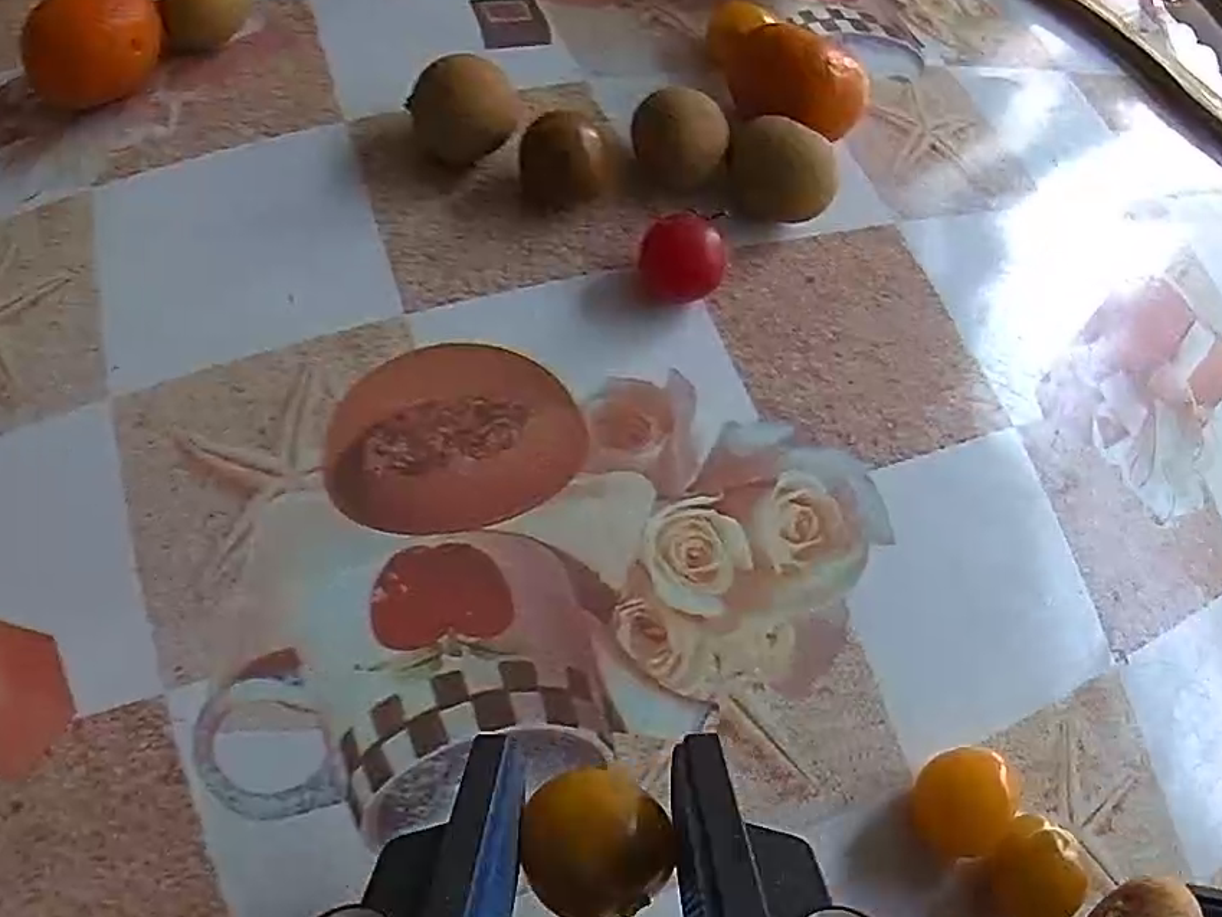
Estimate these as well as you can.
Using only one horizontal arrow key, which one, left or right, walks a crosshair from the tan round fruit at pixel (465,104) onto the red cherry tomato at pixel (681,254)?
Right
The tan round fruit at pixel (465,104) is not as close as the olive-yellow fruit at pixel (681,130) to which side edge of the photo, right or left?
Right
